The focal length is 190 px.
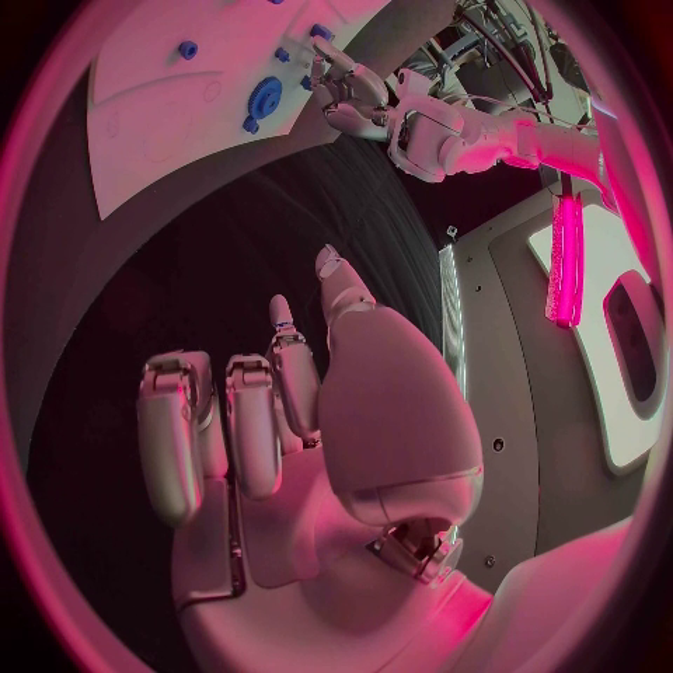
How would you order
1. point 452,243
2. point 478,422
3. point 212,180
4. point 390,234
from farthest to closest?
point 452,243 → point 390,234 → point 478,422 → point 212,180

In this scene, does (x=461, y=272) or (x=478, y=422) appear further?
(x=461, y=272)

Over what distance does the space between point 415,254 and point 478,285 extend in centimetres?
79.4

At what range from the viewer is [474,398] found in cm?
118.9

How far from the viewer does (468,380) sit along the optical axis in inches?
51.31

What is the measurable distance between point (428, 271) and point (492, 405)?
1.397 m

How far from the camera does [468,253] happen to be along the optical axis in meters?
2.091

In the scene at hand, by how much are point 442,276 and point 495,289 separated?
0.868 metres

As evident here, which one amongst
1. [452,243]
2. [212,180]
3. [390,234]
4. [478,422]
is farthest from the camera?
[452,243]

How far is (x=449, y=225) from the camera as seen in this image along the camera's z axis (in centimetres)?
237.7

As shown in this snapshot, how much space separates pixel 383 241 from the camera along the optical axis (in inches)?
55.18

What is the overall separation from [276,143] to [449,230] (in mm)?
2985

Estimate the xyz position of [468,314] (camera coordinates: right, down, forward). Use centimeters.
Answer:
(141.4, -17.9, 163.5)

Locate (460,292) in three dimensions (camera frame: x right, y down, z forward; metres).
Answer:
(1.512, -0.414, 1.886)

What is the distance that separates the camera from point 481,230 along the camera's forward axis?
6.833ft

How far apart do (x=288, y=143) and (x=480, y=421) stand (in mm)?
1634

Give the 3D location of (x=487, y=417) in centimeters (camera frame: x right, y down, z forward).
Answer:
(112.2, 46.5, 103.9)

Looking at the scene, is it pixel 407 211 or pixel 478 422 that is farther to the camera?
pixel 407 211

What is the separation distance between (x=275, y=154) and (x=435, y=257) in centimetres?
272.4

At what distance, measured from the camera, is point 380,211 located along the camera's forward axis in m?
1.530

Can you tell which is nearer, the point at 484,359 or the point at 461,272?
the point at 484,359

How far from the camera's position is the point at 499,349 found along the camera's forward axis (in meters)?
1.195

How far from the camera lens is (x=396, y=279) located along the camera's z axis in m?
1.390
